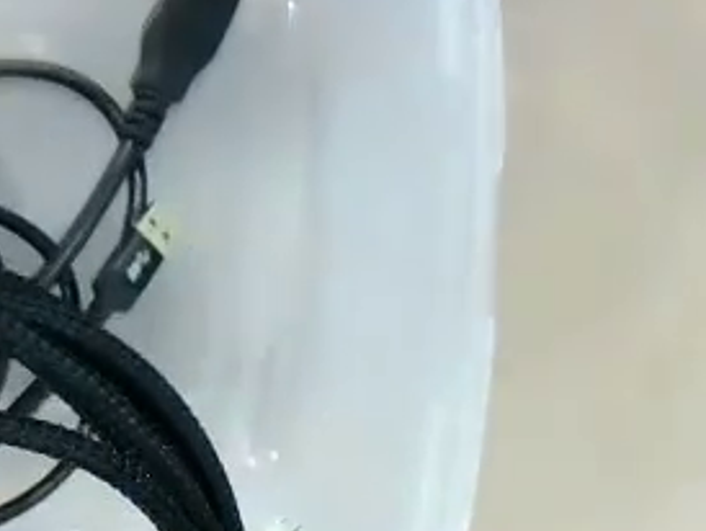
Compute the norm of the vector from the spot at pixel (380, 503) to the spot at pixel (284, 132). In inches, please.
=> 5.0 in
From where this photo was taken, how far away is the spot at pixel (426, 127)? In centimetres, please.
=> 22.1 cm
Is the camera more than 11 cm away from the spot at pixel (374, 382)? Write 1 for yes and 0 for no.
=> 1
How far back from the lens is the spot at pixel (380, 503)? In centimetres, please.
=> 23.1 cm
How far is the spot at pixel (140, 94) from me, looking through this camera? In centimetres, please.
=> 27.1 cm
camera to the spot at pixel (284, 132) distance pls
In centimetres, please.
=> 30.0 cm
